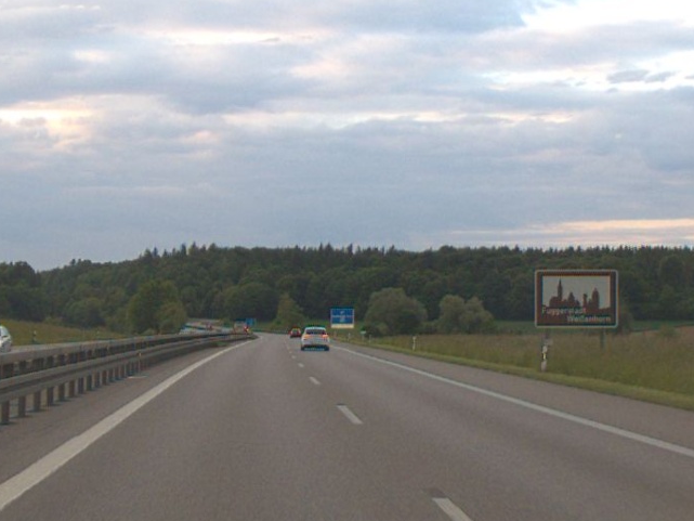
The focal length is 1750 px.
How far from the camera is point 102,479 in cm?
1689

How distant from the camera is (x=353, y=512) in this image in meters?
14.4

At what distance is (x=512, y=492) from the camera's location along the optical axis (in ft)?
53.7

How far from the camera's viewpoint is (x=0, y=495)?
1529 cm

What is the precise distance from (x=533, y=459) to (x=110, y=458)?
4.92 meters

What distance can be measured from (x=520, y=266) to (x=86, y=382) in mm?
28104

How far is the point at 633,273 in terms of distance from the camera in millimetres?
63863

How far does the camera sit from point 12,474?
17.3 m

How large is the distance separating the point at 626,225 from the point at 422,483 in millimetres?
47974

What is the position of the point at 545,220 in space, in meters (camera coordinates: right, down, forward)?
(7.25, -1.40, 64.35)

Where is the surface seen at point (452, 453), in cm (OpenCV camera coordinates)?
(127, 222, 2107)

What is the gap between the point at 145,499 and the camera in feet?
49.2

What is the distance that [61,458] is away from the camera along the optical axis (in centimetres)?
1913

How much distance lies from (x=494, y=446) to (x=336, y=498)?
24.6 ft

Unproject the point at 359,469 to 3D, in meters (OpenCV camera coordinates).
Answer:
(0.13, 2.13, 18.66)

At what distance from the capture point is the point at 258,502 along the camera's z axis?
15.2 meters
